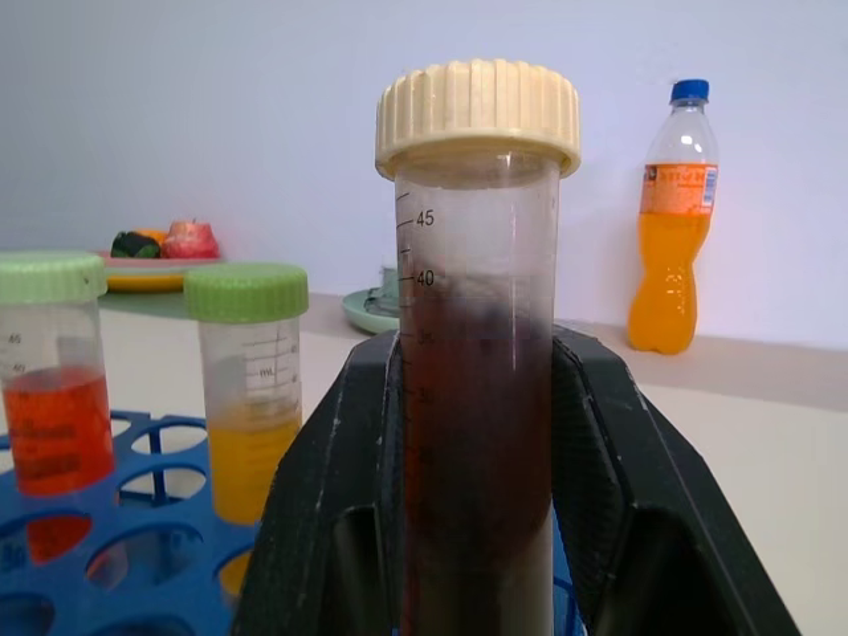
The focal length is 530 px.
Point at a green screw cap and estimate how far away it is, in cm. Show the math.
Pixel: (231, 292)
Opposite edges: (184, 292), (306, 292)
Apparent span = 306 - 184 = 122 px
Physical span ~ 3.3 cm
Depth = focal length * physical span / apparent span = 530 * 3.3 / 122 = 14.3 cm
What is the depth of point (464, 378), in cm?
8.1
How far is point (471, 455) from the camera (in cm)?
8.2
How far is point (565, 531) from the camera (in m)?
0.076
